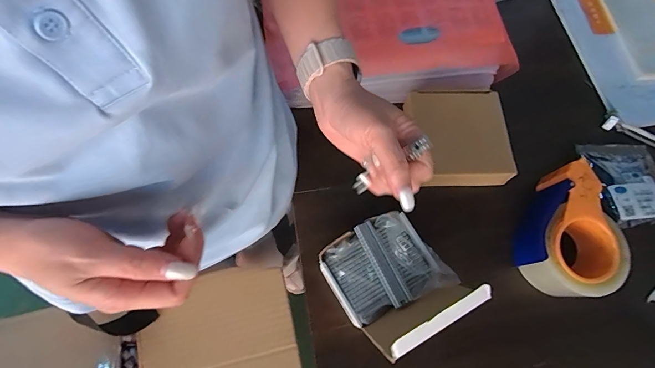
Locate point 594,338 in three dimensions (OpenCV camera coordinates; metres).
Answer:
(0.342, 0.198, 0.448)

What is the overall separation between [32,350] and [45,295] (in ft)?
0.464

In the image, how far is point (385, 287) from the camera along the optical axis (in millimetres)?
386

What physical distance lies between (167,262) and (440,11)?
0.505 m

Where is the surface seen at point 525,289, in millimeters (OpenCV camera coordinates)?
(259, 138, 457)

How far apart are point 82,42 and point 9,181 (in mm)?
96

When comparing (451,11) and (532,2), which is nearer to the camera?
(451,11)

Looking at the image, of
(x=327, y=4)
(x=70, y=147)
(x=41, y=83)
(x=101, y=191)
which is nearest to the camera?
(x=41, y=83)

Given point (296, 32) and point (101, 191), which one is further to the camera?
point (296, 32)

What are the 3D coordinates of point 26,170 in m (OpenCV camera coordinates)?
(-0.162, -0.007, 0.188)

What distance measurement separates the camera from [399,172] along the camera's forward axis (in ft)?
0.838

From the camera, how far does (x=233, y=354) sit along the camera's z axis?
0.423m

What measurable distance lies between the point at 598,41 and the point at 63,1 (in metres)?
0.732

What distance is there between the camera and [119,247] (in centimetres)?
21.5

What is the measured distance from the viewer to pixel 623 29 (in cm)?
58.5

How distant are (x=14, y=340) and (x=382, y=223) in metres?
0.474

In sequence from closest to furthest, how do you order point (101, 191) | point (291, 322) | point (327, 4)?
1. point (101, 191)
2. point (327, 4)
3. point (291, 322)

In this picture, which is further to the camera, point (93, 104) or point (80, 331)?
point (80, 331)

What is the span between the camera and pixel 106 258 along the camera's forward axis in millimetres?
207

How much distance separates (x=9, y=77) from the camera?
0.485 ft

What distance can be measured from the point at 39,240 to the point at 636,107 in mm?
761

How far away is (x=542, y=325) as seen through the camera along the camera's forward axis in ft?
1.485

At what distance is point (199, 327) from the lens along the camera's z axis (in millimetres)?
436
